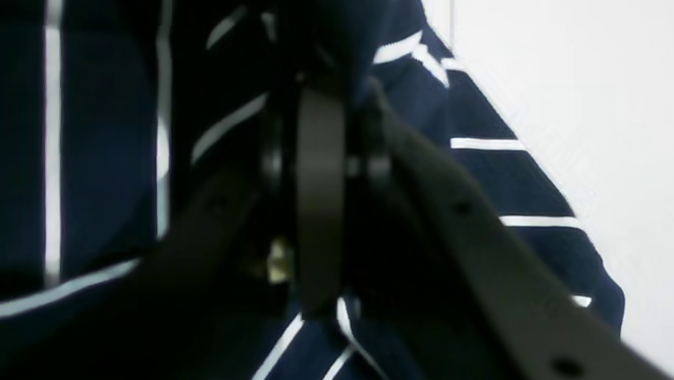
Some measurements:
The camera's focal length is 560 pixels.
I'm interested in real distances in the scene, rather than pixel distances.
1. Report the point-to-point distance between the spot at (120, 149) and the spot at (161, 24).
31 mm
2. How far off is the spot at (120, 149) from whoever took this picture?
130 mm
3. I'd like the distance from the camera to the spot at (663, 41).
246 mm
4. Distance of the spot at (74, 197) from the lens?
126 mm
